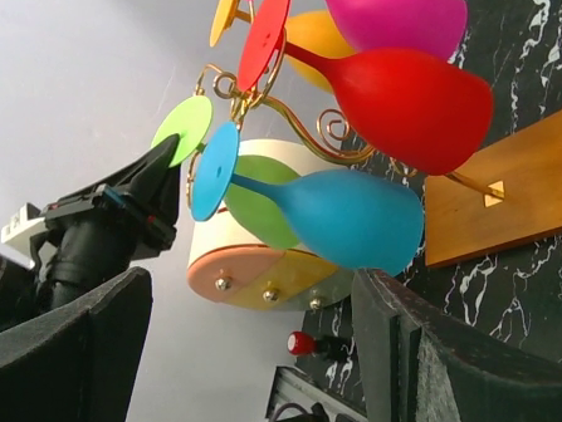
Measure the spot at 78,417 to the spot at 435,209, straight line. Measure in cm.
56.8 centimetres.
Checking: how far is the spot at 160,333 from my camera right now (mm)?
801 millimetres.
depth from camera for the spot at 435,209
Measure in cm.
60.9 centimetres.
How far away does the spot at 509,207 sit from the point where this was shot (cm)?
51.1 centimetres.
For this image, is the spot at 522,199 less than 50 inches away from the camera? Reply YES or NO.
YES.
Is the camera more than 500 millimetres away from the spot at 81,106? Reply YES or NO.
YES.
